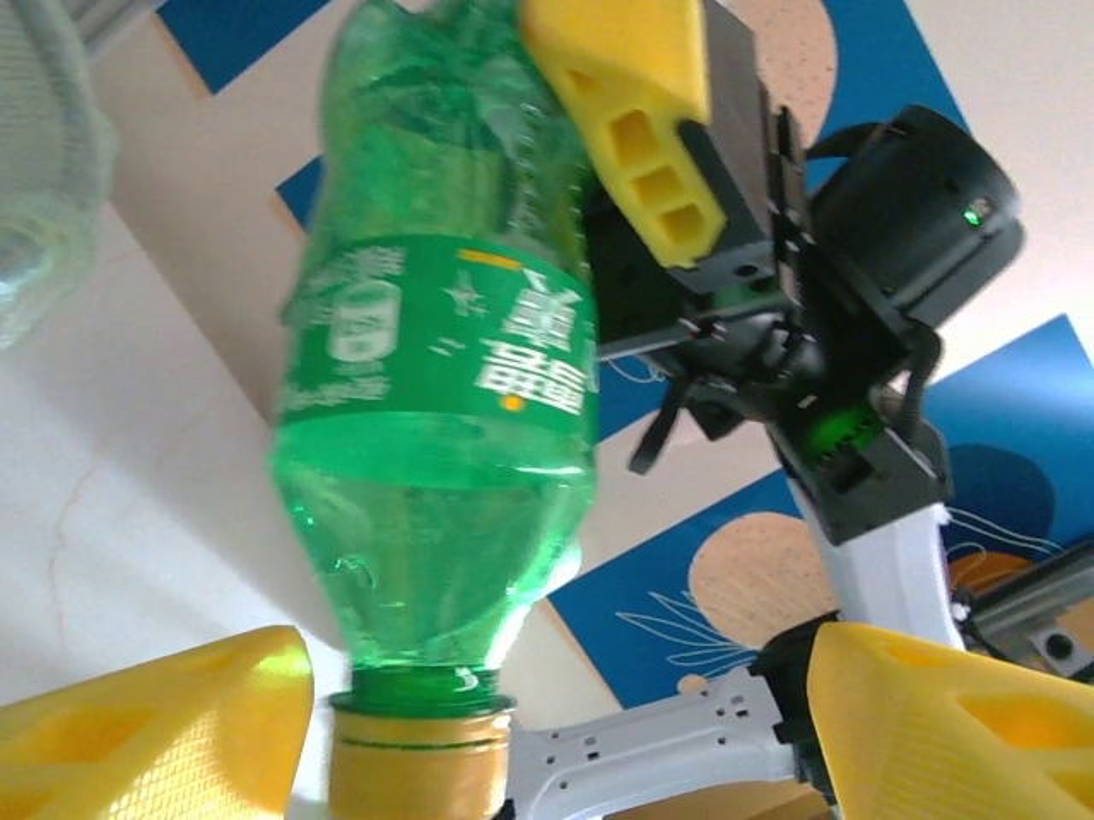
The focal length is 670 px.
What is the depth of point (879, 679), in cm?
7.4
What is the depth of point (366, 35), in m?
0.132
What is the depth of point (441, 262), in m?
0.110
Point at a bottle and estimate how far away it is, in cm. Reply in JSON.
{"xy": [431, 460], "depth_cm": 10.4}
